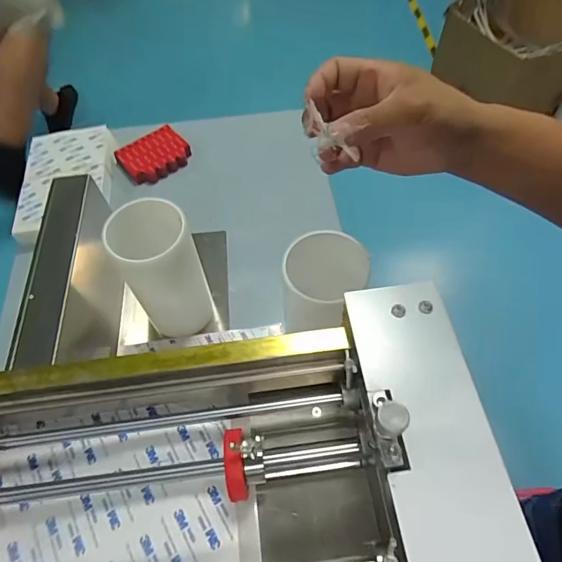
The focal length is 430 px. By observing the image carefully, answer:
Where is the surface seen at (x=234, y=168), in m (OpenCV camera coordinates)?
(-0.076, -0.183, 0.711)

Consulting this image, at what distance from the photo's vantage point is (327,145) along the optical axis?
31.1 cm

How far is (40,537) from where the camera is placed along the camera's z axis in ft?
1.017

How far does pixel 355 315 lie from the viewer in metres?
0.318

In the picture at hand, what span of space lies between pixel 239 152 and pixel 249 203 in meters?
0.093

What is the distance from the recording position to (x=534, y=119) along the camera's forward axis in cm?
32.6

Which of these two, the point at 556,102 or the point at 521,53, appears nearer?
the point at 521,53

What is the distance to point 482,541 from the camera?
0.242m

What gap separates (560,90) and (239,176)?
1.614 m

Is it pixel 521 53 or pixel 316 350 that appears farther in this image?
pixel 521 53

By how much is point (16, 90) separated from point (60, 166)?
30.18 inches

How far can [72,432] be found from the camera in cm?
32.2

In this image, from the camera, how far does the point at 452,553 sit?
9.44 inches

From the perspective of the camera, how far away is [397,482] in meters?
0.259

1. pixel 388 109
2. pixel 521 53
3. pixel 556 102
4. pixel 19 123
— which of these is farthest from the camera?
pixel 556 102

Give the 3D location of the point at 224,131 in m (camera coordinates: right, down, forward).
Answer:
(-0.095, -0.252, 0.729)

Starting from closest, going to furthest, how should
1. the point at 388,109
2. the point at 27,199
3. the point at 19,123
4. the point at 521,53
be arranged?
the point at 388,109 < the point at 27,199 < the point at 19,123 < the point at 521,53

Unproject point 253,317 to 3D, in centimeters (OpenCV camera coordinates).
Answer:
(-4.3, 5.9, 69.1)

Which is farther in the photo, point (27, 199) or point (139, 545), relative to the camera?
point (27, 199)

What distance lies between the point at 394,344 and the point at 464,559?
0.424 ft

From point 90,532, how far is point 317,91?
0.359 metres

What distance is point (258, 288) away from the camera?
0.690 m

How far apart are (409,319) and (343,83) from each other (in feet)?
0.604
